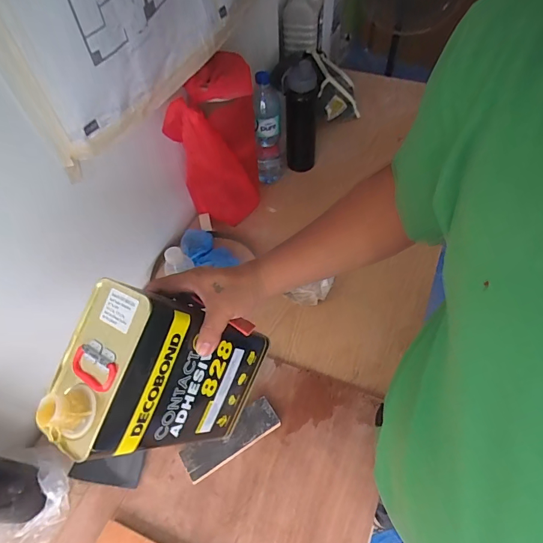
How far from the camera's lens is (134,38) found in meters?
0.596

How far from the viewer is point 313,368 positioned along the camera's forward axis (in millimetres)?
740

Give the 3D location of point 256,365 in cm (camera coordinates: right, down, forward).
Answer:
(-2.2, 13.7, 53.9)

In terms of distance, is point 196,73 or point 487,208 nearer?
point 487,208

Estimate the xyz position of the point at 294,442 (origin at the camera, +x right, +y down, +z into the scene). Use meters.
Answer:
(0.041, 0.309, 0.655)

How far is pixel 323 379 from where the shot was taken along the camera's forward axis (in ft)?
2.376

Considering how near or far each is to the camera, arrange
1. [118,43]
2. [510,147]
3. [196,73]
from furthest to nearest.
[196,73], [118,43], [510,147]

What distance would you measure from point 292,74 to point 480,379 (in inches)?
33.34

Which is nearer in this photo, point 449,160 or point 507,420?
point 507,420

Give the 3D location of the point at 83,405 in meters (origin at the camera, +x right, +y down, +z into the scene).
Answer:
(-0.182, 0.131, 0.361)

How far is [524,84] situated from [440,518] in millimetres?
279

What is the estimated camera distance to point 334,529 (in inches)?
22.49

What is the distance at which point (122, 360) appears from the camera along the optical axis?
0.361m

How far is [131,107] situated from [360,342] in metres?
0.596

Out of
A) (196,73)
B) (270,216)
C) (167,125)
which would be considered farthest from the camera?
(270,216)

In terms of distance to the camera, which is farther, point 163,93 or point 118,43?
point 163,93

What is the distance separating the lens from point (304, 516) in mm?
582

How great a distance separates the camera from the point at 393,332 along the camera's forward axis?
0.783m

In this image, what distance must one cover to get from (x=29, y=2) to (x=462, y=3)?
173.2 cm

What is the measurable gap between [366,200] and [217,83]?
45.8 centimetres

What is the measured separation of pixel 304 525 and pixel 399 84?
1.266 meters

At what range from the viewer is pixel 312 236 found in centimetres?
44.7

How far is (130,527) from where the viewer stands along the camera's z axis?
575 mm
